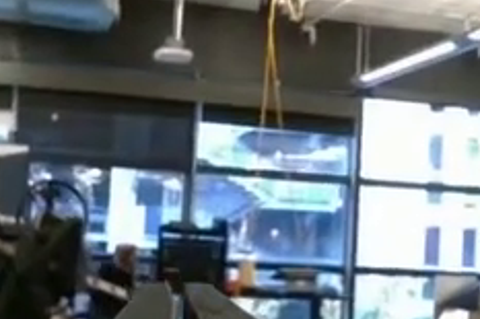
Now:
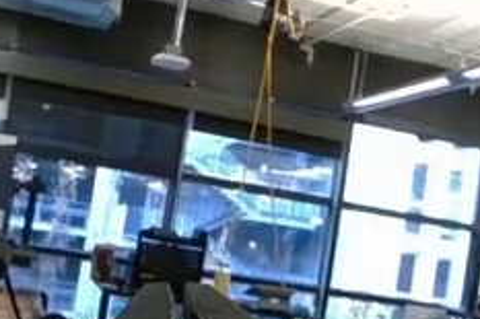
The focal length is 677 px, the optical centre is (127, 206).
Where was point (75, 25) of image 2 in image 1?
[74, 30]
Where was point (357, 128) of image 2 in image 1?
[367, 103]
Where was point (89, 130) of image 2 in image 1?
[99, 133]
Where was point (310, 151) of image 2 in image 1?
[322, 131]
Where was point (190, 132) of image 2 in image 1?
[200, 125]
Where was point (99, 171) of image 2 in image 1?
[114, 173]
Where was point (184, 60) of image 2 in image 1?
[187, 53]
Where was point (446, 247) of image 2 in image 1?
[470, 216]
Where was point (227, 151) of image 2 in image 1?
[240, 140]
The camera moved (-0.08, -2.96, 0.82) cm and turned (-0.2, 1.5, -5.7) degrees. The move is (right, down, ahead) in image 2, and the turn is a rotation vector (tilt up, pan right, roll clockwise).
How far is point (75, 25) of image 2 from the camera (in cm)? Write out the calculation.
In image 1: (74, 30)
Lens distortion: small
With the camera's turn undone = (74, 30) rotated by (0.2, -1.5, 5.7) degrees = (74, 22)
Shift in y = 22 − 25 = -3 px, too small to triangulate
Estimated depth ≈ 482.2 cm
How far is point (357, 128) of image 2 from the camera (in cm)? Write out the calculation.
In image 1: (367, 103)
Lens distortion: small
With the camera's turn undone = (367, 103) rotated by (0.2, -1.5, 5.7) degrees = (356, 125)
Shift in y = 125 − 128 = -3 px, too small to triangulate
Estimated depth ≈ 499.3 cm
